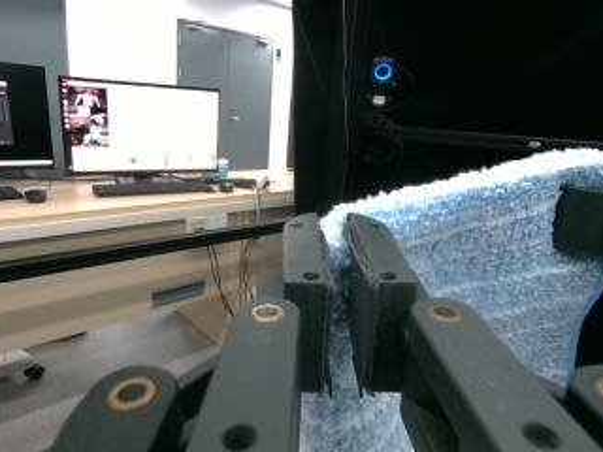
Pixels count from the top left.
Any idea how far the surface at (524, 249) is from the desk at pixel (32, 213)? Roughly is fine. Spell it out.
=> one hundred thirty-two centimetres
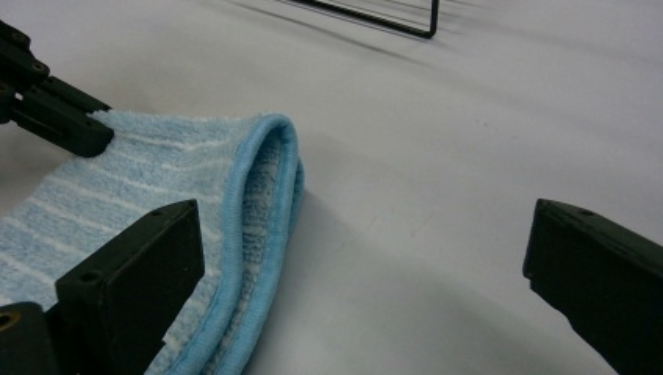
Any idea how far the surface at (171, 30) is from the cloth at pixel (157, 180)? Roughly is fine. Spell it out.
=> twenty centimetres
